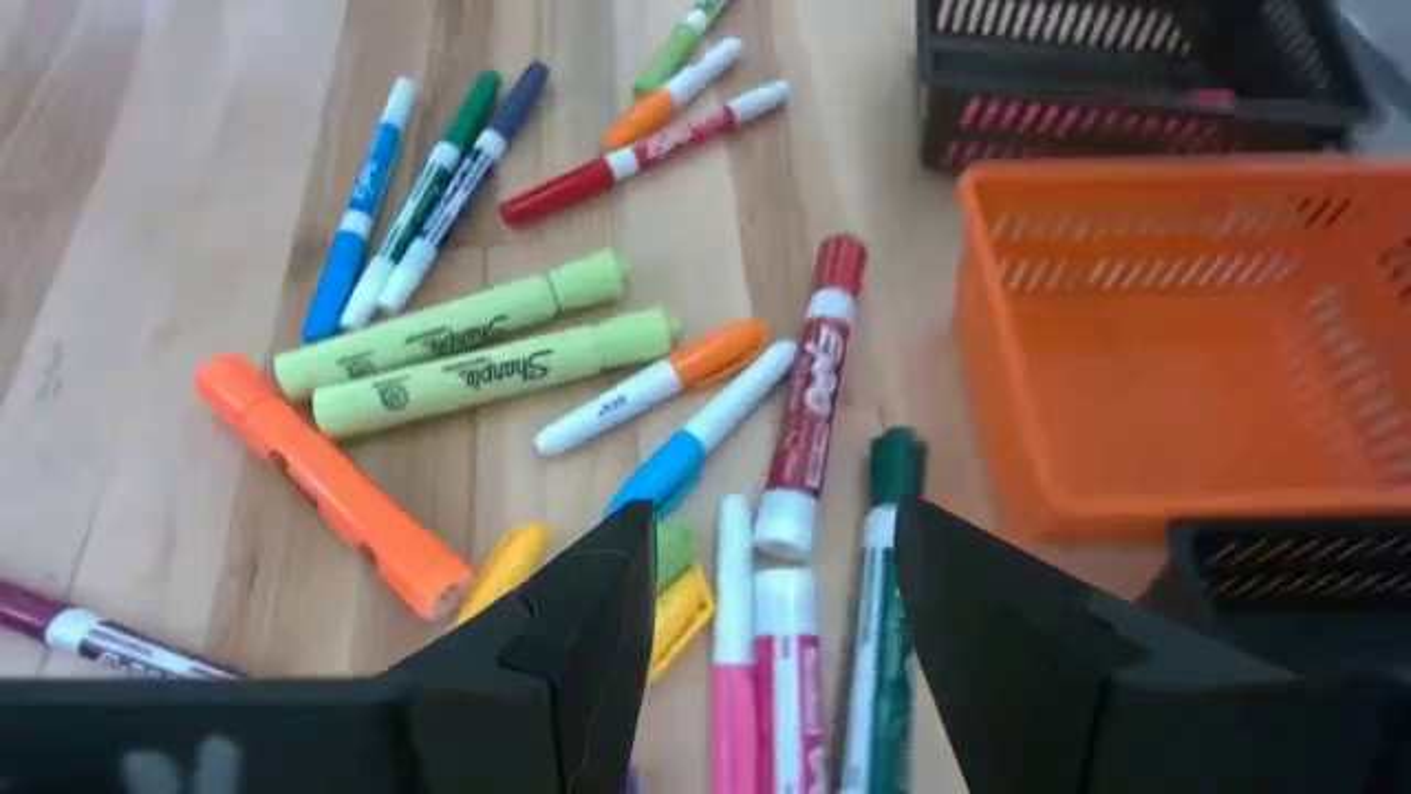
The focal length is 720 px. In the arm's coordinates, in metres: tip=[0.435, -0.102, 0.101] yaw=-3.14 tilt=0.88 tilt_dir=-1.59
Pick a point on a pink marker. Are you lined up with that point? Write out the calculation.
Pink marker: pixel (785, 614)
Where the gripper would land, going straight down: (736, 648)
Gap right in the image ≈ 0.013 m
Gap up in the image ≈ 0.009 m
Image right, in the arm's axes = (cos(yaw), sin(yaw)) = (cos(-3.14), sin(-3.14)) = (-1.000, -0.002)
Image up, in the arm's axes = (-sin(yaw), cos(yaw)) = (0.002, -1.000)
Move = gap right × image right + gap up × image up = 0.013 × (-1.000, -0.002) + 0.009 × (0.002, -1.000) = (-0.013, -0.009) m
New position = tip + move = (0.435, -0.102) + (-0.013, -0.009) = (0.422, -0.111) m
Length of the move = √((-0.013)² + (-0.009)²) = 0.016 m
Lined up (within 0.02 m)? 0.016 < 0.02, so yes
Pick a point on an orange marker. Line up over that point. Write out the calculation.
Orange marker: pixel (424, 570)
Where the gripper would land, going straight down: (736, 648)
Gap right in the image ≈ -0.089 m
Gap up in the image ≈ 0.020 m
Image right, in the arm's axes = (cos(yaw), sin(yaw)) = (cos(-3.14), sin(-3.14)) = (-1.000, -0.002)
Image up, in the arm's axes = (-sin(yaw), cos(yaw)) = (0.002, -1.000)
Move = gap right × image right + gap up × image up = -0.089 × (-1.000, -0.002) + 0.020 × (0.002, -1.000) = (0.089, -0.020) m
New position = tip + move = (0.435, -0.102) + (0.089, -0.020) = (0.524, -0.122) m
Length of the move = √(0.089² + (-0.020)²) = 0.091 m
Lined up before moving (within 0.02 m)? 0.091 ≥ 0.02, so no
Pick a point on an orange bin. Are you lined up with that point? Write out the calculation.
Orange bin: pixel (1182, 309)
Where the gripper would land, going straight down: (736, 648)
Gap right in the image ≈ 0.165 m
Gap up in the image ≈ 0.121 m
Image right, in the arm's axes = (cos(yaw), sin(yaw)) = (cos(-3.14), sin(-3.14)) = (-1.000, -0.002)
Image up, in the arm's axes = (-sin(yaw), cos(yaw)) = (0.002, -1.000)
Move = gap right × image right + gap up × image up = 0.165 × (-1.000, -0.002) + 0.121 × (0.002, -1.000) = (-0.165, -0.121) m
New position = tip + move = (0.435, -0.102) + (-0.165, -0.121) = (0.270, -0.223) m
Length of the move = √((-0.165)² + (-0.121)²) = 0.205 m
Lined up (within 0.02 m)? 0.205 ≥ 0.02, so no
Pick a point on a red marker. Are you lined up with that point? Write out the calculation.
Red marker: pixel (589, 179)
Where the gripper would land, going straight down: (736, 648)
Gap right in the image ≈ -0.056 m
Gap up in the image ≈ 0.177 m
Image right, in the arm's axes = (cos(yaw), sin(yaw)) = (cos(-3.14), sin(-3.14)) = (-1.000, -0.002)
Image up, in the arm's axes = (-sin(yaw), cos(yaw)) = (0.002, -1.000)
Move = gap right × image right + gap up × image up = -0.056 × (-1.000, -0.002) + 0.177 × (0.002, -1.000) = (0.056, -0.177) m
New position = tip + move = (0.435, -0.102) + (0.056, -0.177) = (0.491, -0.279) m
Length of the move = √(0.056² + (-0.177)²) = 0.186 m
Lined up (within 0.02 m)? 0.186 ≥ 0.02, so no
